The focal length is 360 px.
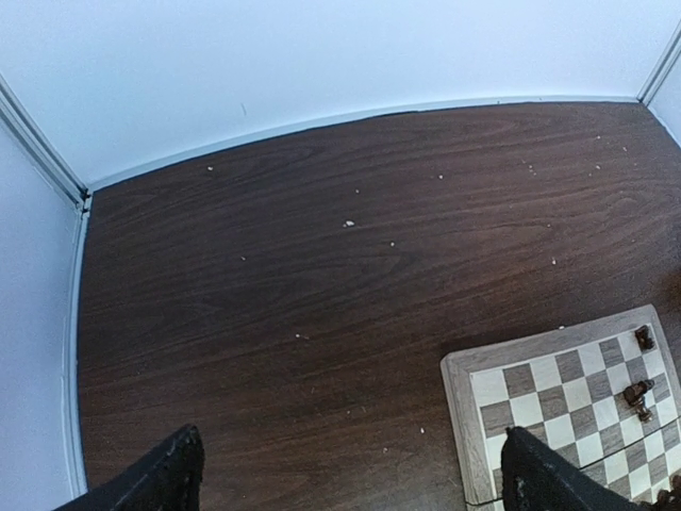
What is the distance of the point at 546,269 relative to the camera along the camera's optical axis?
1.250 feet

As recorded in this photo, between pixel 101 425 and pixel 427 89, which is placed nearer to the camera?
pixel 101 425

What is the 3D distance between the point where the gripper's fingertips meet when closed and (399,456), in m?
0.240

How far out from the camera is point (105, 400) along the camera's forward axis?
1.029 ft

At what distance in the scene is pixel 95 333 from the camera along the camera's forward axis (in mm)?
348

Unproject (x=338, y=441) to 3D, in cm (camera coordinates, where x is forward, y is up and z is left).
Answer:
(30.3, -16.1, 1.0)

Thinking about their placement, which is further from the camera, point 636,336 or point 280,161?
point 280,161

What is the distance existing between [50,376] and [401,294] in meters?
0.422

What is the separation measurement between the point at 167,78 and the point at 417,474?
533 millimetres

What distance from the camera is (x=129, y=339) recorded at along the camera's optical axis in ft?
1.138

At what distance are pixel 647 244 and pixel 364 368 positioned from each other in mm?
444

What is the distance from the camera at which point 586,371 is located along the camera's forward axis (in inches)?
11.83

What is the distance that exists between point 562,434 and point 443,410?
122 mm

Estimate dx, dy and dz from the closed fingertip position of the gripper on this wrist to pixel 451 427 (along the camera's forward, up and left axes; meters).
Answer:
(0.214, -0.099, -0.095)

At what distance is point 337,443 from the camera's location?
302mm

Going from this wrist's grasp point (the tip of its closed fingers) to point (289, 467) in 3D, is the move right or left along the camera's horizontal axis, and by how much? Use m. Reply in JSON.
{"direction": "left", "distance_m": 0.056}

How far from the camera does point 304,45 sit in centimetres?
39.8

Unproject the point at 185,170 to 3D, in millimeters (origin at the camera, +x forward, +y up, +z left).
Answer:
(459, 135, 232)

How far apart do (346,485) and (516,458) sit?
0.833ft

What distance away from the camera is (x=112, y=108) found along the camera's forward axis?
0.379 metres

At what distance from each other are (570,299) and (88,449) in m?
0.574

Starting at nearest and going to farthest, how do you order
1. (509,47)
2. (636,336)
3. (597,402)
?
(597,402)
(636,336)
(509,47)

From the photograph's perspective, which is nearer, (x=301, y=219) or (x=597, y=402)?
(x=597, y=402)

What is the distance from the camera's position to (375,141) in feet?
1.556

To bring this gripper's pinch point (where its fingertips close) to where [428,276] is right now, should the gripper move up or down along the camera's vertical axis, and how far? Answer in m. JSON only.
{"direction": "up", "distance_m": 0.042}

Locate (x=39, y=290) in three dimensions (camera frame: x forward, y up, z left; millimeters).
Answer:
(332, -30, 388)

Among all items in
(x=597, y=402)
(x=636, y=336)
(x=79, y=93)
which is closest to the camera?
(x=597, y=402)
